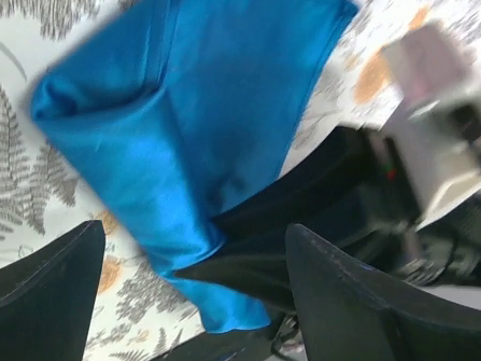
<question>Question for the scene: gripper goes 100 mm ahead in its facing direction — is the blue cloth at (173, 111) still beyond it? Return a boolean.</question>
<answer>False</answer>
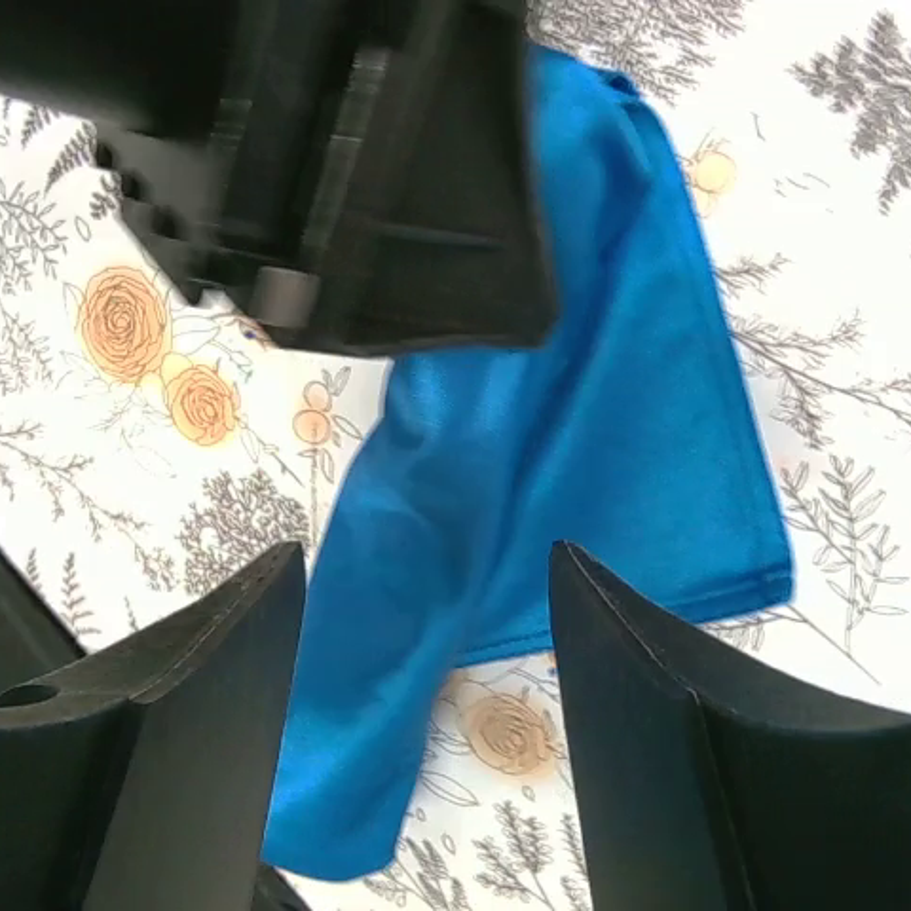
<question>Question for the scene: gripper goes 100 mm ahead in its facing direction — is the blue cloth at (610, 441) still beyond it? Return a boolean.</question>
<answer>False</answer>
